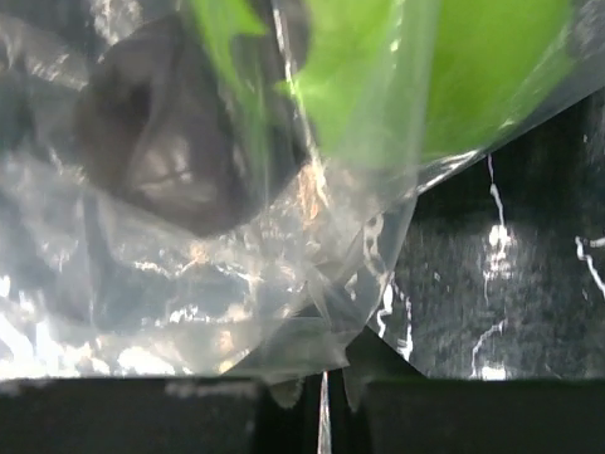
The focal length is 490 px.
Judge whether pixel <448, 313> lies more than 280 mm away from the camera. Reply YES or NO.
NO
Quick one: depth of pixel <428, 232> in millimeters?
168
Order pixel <466, 184> and pixel <323, 298> by distance to the camera: which is closest?
pixel <323, 298>
Which object lies further away from the lens, pixel <53, 1> or pixel <123, 418>?
pixel <53, 1>
How far would I have to move to get from pixel <466, 184> to pixel <53, 1> in a straight line in millimeters?
162
